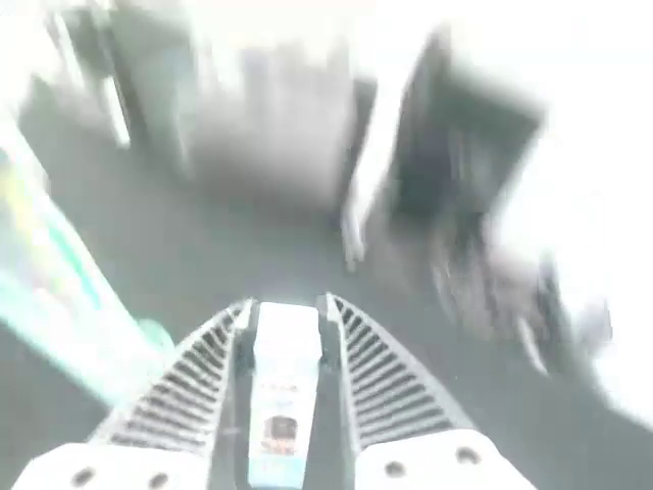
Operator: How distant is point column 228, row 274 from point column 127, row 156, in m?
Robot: ~0.225 m
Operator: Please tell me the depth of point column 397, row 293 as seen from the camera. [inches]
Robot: ~20.1 in
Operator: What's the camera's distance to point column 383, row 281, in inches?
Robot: ~20.5 in
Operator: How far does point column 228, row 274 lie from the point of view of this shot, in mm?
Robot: ~472 mm
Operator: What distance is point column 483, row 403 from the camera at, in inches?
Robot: ~16.9 in
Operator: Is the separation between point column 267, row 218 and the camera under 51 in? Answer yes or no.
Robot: Yes
